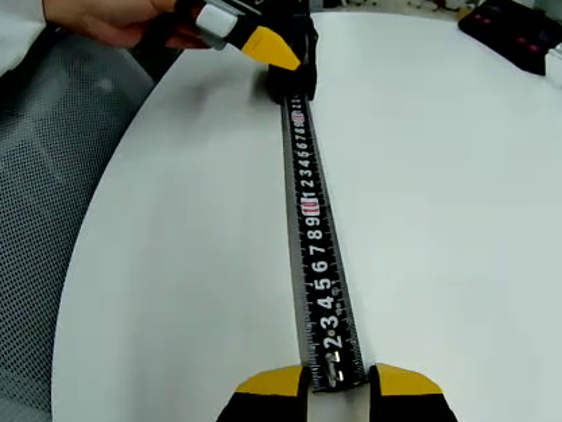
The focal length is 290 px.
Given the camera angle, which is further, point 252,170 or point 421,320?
point 252,170

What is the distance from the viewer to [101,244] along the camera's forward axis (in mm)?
184

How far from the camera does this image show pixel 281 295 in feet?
0.48

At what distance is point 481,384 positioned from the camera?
0.10 m

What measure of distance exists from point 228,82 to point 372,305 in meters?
0.28

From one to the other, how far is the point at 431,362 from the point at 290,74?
247 millimetres

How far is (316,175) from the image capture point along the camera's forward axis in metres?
0.18

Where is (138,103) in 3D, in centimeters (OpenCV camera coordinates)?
(-20.6, -14.8, 34.4)

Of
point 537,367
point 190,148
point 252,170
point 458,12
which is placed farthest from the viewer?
point 458,12

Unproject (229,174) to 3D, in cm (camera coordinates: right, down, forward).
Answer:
(-3.8, -2.6, 20.6)

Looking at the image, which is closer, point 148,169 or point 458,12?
point 148,169

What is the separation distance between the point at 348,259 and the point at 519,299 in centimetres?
11.1

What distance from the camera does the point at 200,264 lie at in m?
0.17

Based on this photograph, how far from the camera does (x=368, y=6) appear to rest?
2690 mm

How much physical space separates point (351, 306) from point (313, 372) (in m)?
0.04

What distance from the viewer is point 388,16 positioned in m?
0.45

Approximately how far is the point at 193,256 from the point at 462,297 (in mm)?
160

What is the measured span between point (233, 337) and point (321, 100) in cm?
21.5

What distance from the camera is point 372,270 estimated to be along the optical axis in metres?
0.15

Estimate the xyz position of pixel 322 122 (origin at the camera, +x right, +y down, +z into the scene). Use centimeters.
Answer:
(3.3, -7.6, 23.2)

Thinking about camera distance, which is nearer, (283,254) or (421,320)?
(421,320)

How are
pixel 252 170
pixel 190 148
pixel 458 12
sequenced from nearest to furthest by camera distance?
1. pixel 252 170
2. pixel 190 148
3. pixel 458 12

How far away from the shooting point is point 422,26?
41.8 cm
